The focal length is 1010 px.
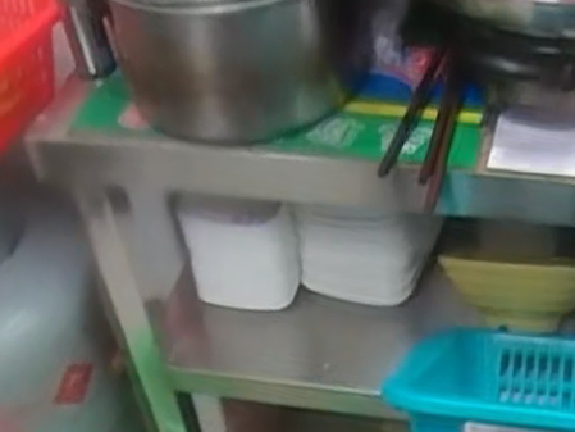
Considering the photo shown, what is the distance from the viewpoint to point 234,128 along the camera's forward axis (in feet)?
2.965

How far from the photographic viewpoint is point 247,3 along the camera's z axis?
795 millimetres

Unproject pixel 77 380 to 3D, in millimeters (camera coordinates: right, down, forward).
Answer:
(-240, 189, 1190)

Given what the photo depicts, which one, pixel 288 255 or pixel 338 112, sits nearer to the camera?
pixel 338 112

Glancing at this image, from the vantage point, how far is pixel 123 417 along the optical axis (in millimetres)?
1299

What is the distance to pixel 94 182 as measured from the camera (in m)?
0.996

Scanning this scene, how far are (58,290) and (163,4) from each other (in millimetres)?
492

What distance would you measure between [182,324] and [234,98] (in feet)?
1.426

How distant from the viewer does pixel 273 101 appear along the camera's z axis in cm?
89.1

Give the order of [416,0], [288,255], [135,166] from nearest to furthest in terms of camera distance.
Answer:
[416,0], [135,166], [288,255]

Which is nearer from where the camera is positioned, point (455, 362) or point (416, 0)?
point (416, 0)

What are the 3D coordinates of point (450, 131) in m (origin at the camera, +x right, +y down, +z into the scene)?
(0.141, -0.073, 0.870)

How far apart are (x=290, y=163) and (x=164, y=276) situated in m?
0.373

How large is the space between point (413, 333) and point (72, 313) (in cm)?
40.6

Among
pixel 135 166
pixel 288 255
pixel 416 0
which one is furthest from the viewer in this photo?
pixel 288 255

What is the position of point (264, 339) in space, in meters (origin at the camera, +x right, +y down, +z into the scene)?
(-0.027, 0.147, 1.217)

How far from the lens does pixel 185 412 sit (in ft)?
4.224

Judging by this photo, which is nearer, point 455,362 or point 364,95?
point 364,95

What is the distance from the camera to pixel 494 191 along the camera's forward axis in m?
0.818

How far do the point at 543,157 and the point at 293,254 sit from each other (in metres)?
0.426

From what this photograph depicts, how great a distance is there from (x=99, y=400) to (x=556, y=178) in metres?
0.681

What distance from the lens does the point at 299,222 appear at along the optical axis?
1.157m

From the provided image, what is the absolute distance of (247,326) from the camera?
1.215m
